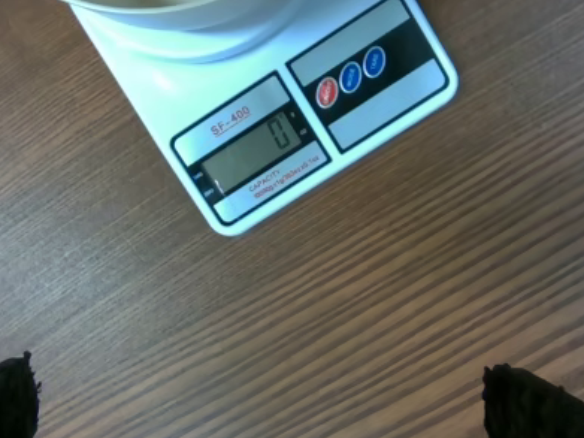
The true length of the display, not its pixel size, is fifty millimetres.
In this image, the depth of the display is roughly two hundred fifty-six millimetres.
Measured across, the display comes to nineteen millimetres.
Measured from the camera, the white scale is two hundred fifty-two millimetres away.
